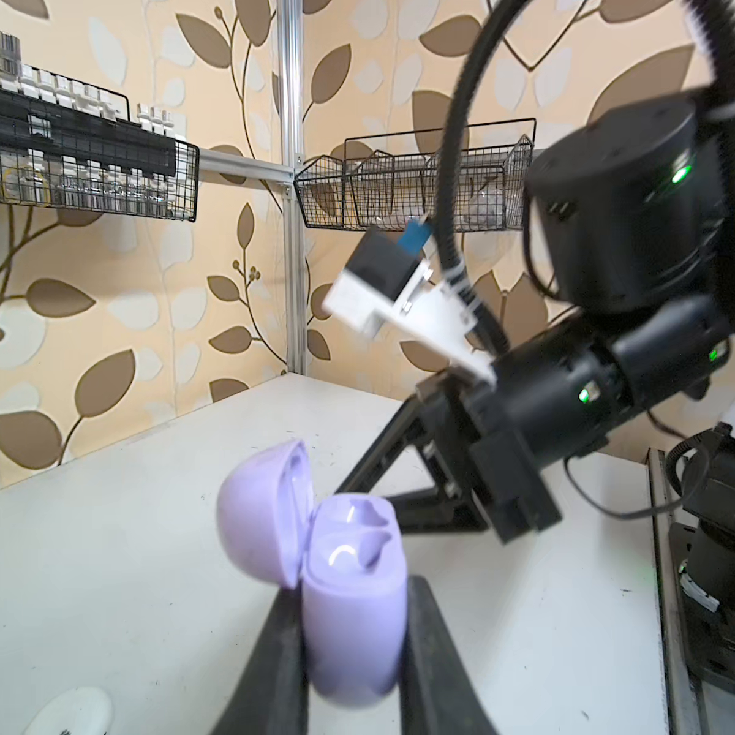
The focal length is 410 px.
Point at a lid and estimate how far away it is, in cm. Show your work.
Pixel: (264, 498)
Opposite edges: (218, 498), (310, 517)
Size in the image = sqrt((310 - 218)^2 + (517 - 498)^2) = 94 px
Real size: about 1.9 cm
Depth = focal length * real size / size in the image = 410 * 1.9 / 94 = 8.3 cm
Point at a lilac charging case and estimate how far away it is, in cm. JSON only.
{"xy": [346, 557], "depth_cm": 7.8}
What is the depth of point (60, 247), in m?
0.558
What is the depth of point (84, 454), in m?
0.626
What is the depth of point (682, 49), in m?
0.530
